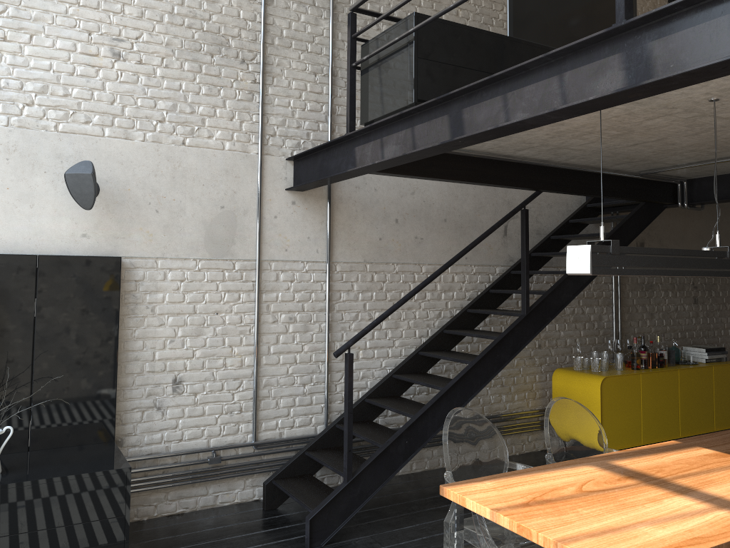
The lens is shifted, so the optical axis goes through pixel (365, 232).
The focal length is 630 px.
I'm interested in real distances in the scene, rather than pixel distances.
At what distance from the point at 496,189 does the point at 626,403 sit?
221cm

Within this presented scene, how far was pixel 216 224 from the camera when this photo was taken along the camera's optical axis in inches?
177

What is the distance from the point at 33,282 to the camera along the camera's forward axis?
382 centimetres

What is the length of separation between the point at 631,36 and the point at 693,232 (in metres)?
5.83

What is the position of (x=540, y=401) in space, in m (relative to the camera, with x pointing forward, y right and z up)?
(5.95, 1.66, -1.59)

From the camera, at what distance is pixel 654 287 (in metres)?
6.86

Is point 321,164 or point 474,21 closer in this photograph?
point 321,164

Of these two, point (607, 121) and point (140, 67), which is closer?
point (607, 121)

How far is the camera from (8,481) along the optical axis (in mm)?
3216

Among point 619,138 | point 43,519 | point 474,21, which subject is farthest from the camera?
point 474,21

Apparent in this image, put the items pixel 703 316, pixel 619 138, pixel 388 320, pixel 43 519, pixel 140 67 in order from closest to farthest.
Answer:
1. pixel 43 519
2. pixel 619 138
3. pixel 140 67
4. pixel 388 320
5. pixel 703 316

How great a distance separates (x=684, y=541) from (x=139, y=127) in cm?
380

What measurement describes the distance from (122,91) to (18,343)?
1.73 meters

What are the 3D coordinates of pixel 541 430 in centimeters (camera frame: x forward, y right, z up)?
(593, 166, -186)

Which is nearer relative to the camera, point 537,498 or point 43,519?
point 537,498

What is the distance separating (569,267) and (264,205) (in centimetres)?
267

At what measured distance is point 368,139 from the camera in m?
3.82

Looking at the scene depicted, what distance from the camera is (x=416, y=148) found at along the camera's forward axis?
3.37 metres

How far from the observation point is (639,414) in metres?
5.66

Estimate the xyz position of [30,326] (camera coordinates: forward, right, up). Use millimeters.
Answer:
(3801, -2017, -563)

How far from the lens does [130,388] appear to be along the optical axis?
415cm

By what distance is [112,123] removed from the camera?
419cm

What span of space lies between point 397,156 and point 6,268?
2.42 m
